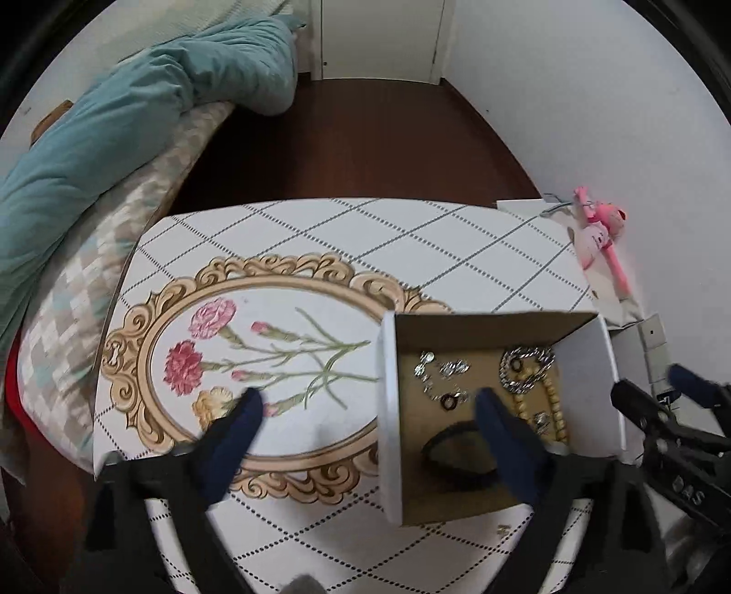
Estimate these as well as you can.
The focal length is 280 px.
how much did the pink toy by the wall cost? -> can't tell from the photo
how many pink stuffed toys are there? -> there's just one.
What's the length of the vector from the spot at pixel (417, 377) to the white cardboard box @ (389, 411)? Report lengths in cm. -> 8
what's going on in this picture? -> a gripper is over a white table with a floral design, where an open box holds some jewelry, with a bed on the left and a pink toy by the wall.
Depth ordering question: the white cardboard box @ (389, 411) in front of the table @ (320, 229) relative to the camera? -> Yes
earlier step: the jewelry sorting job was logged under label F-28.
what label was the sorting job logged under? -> it was logged under F-28.
